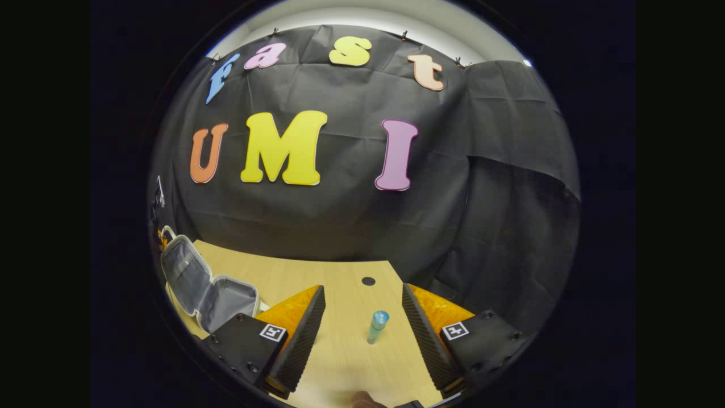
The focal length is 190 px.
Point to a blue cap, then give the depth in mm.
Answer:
[381, 316], 310 mm

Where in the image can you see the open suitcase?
[204, 283]

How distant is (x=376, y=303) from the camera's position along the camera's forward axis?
0.510 metres

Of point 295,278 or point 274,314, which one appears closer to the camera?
point 274,314

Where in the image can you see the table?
(340, 352)

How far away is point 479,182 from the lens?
30.23 inches

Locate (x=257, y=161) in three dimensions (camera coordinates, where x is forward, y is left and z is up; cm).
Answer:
(57.5, 40.2, 18.5)

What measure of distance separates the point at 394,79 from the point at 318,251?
0.937 meters

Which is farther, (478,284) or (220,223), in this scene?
(478,284)

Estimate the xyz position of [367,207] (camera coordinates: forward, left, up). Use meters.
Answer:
(0.695, -0.021, -0.014)

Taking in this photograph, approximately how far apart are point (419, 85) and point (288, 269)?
109.0 centimetres

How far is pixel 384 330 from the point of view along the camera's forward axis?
38.6 centimetres

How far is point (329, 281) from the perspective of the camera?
0.597 meters

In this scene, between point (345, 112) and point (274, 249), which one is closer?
point (345, 112)

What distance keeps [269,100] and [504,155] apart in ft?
3.541

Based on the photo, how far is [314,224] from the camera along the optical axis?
0.673m

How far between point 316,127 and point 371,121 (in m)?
0.210

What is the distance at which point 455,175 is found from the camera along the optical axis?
2.607 feet

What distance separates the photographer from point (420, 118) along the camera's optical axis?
64.9 centimetres

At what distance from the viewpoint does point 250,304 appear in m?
0.377
